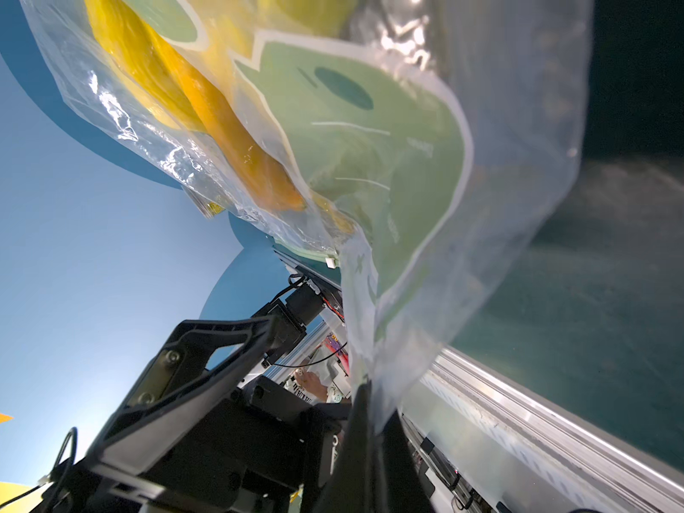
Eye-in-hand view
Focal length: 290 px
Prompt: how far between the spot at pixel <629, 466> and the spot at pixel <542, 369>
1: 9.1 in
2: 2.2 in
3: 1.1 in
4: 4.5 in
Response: 2

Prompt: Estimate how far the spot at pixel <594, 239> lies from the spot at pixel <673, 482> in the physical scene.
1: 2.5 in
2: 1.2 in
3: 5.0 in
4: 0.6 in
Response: 3

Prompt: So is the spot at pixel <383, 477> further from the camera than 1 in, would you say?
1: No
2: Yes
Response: 2

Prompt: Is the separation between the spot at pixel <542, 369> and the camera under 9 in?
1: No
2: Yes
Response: 2

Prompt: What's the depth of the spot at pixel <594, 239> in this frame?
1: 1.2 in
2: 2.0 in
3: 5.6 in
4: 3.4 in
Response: 4

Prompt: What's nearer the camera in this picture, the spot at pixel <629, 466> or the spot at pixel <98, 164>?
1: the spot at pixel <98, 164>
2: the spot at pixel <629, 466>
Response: 2

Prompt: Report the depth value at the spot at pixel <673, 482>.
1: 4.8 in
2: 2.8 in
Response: 1

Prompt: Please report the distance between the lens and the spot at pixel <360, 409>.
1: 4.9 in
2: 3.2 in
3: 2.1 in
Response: 2

